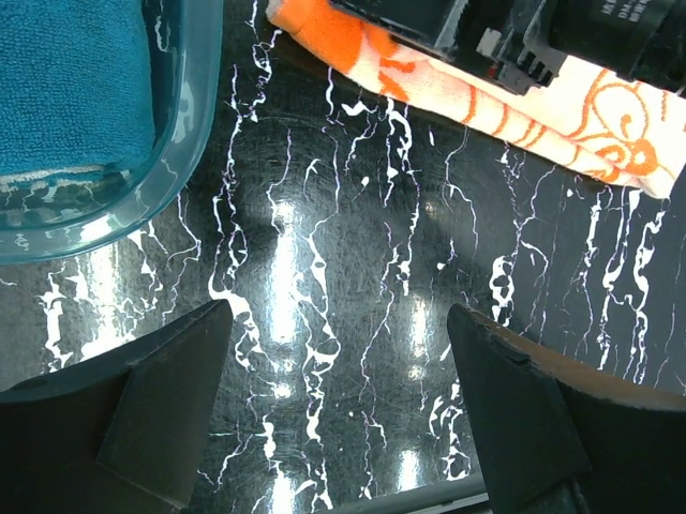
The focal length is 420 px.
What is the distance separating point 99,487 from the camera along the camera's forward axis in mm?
73

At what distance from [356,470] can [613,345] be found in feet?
0.92

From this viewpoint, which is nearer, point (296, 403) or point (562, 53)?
point (562, 53)

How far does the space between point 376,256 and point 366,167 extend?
63 millimetres

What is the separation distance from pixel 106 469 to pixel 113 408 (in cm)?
1.0

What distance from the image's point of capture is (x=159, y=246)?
25.2 cm

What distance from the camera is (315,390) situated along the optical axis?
30.7 centimetres

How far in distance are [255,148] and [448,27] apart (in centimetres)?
14.1

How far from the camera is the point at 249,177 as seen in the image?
0.26 meters

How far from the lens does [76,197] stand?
230mm

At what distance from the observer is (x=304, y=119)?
268 millimetres

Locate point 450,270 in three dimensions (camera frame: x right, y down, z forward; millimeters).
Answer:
(83, 7, 327)

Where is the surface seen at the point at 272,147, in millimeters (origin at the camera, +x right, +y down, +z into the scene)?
(-45, -72, 264)

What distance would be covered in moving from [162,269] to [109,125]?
107mm

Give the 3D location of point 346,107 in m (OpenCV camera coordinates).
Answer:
(0.001, -0.101, 0.275)

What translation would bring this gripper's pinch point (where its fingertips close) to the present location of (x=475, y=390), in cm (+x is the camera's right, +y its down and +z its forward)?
(4.0, 1.8, -2.8)

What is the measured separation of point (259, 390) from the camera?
292mm

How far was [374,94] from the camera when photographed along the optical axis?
280 mm

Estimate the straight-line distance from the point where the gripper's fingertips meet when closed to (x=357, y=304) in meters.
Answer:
0.16

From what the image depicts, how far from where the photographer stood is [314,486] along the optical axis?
32.2 cm

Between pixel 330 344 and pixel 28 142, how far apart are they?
21.2 cm

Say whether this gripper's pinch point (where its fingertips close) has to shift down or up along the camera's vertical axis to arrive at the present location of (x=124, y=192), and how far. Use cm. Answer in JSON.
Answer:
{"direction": "up", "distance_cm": 4.8}

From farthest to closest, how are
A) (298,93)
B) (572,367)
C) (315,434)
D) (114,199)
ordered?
(315,434), (298,93), (114,199), (572,367)

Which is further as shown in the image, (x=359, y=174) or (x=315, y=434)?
(x=315, y=434)

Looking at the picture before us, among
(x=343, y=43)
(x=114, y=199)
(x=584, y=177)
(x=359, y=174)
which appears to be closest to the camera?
(x=114, y=199)

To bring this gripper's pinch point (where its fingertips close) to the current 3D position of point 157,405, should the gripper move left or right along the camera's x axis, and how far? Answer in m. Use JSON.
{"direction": "left", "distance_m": 0.039}

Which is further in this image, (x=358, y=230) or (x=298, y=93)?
(x=358, y=230)
